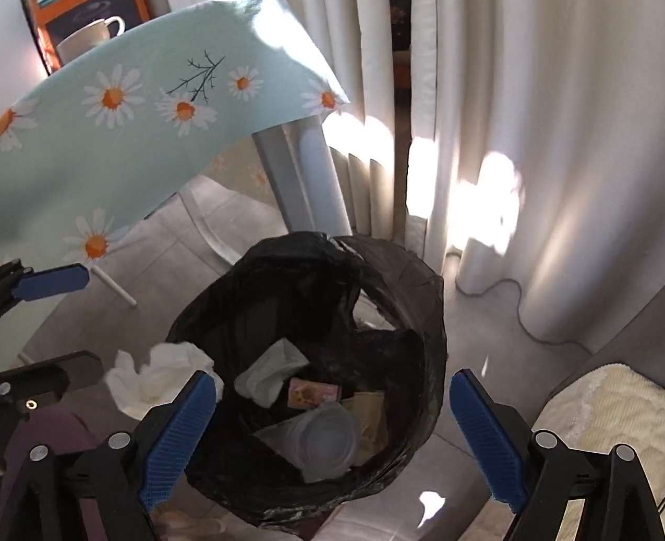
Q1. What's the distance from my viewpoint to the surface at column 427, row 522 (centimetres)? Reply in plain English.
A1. The surface at column 427, row 522 is at a depth of 47.1 centimetres.

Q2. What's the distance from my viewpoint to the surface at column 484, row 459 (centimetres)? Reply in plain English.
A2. The surface at column 484, row 459 is at a depth of 7.7 centimetres.

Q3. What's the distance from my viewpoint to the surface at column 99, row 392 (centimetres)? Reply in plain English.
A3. The surface at column 99, row 392 is at a depth of 77.2 centimetres.

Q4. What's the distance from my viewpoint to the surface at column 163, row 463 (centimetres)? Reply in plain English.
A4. The surface at column 163, row 463 is at a depth of 6.4 centimetres.

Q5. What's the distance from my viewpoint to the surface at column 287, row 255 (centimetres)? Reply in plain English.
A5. The surface at column 287, row 255 is at a depth of 31.3 centimetres.

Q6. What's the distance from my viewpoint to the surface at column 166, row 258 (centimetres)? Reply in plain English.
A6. The surface at column 166, row 258 is at a depth of 108.4 centimetres.

